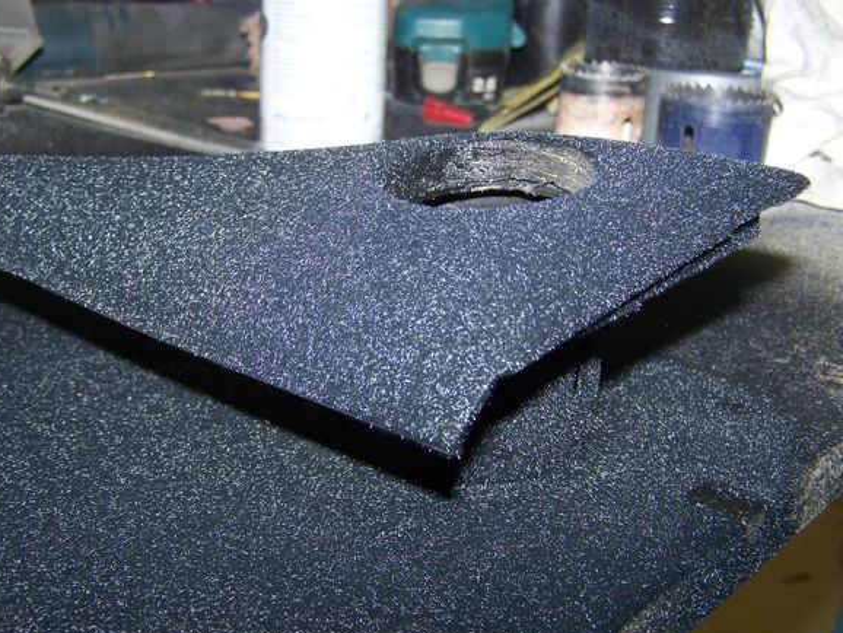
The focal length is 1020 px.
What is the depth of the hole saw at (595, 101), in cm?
62.6
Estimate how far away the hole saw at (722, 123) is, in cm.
55.8
